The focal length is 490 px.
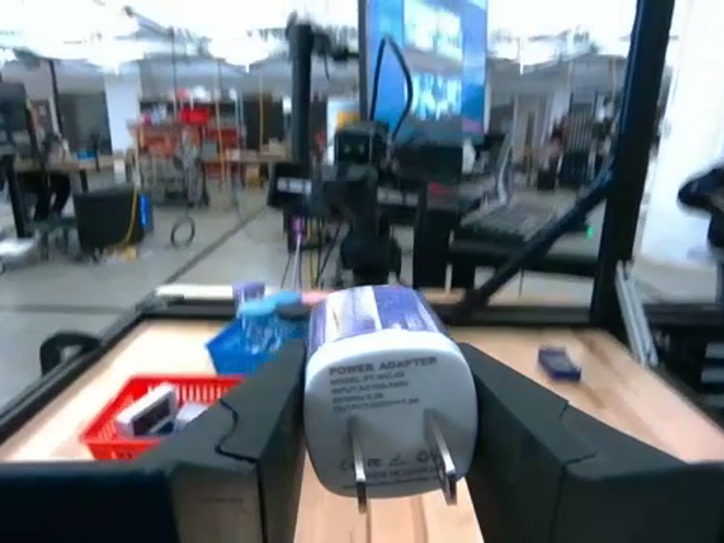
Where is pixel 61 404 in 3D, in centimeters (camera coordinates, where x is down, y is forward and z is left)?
(14.3, 50.1, 32.3)

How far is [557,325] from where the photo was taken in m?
0.74

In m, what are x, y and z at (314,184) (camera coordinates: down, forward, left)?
(-0.100, 0.565, 0.056)

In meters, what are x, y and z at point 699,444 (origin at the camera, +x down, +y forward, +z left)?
(0.165, 0.480, -0.321)

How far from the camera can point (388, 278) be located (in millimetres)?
758

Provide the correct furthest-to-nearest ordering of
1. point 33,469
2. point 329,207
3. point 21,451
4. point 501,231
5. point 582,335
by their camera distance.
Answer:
point 501,231 → point 582,335 → point 329,207 → point 21,451 → point 33,469

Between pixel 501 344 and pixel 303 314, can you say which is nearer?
pixel 303 314

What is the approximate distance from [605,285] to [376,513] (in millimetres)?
508

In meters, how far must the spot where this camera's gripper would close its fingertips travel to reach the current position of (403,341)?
0.03

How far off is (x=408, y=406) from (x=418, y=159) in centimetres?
107.6

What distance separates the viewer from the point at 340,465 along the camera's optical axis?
7.9 cm

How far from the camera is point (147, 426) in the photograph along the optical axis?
42.6cm

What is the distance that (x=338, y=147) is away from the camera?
0.58 meters

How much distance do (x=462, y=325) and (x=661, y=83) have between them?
0.40 meters

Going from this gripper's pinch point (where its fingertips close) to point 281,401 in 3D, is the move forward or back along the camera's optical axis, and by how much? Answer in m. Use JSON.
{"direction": "back", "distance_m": 0.036}

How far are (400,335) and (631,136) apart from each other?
0.69m

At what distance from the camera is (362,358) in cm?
7.6

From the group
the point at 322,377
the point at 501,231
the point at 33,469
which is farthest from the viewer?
the point at 501,231

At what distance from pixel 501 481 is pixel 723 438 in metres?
0.55

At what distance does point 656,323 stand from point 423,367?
0.77 m

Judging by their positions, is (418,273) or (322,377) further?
(418,273)

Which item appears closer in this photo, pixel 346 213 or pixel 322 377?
pixel 322 377

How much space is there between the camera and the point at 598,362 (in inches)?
25.18

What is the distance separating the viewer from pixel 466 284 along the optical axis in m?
1.00

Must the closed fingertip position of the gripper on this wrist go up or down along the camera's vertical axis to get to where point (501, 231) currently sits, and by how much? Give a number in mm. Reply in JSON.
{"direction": "up", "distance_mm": 97}

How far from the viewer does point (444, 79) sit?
1.17m

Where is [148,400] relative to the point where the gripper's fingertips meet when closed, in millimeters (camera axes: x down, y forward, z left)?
(100, 330, 202)
